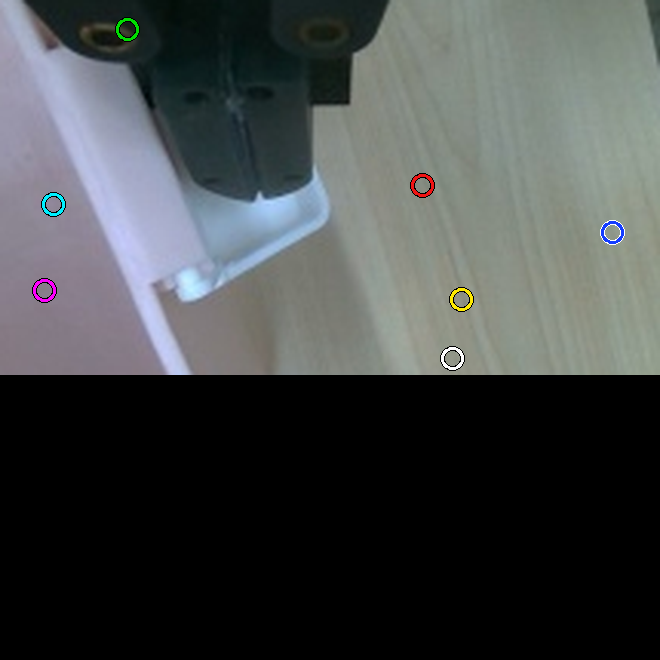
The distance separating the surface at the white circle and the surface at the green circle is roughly 0.189 m.
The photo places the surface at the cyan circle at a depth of 0.203 m.
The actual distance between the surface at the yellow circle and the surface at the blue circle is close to 0.058 m.
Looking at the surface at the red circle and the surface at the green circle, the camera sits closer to the surface at the green circle.
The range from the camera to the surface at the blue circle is 0.234 m.
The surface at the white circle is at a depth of 0.230 m.
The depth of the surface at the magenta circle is 0.206 m.
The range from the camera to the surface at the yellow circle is 0.228 m.
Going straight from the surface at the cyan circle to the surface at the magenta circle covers 0.027 m.
